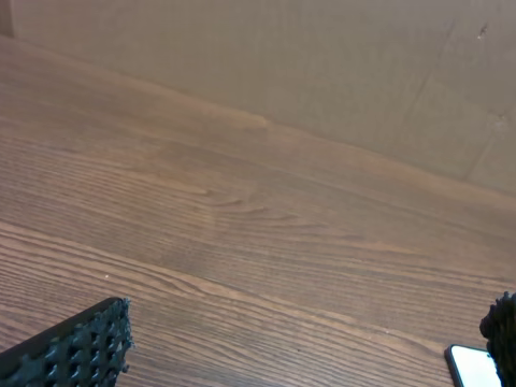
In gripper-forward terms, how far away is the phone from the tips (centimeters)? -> around 13cm
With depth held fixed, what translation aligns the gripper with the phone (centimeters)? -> 14cm right, 18cm down
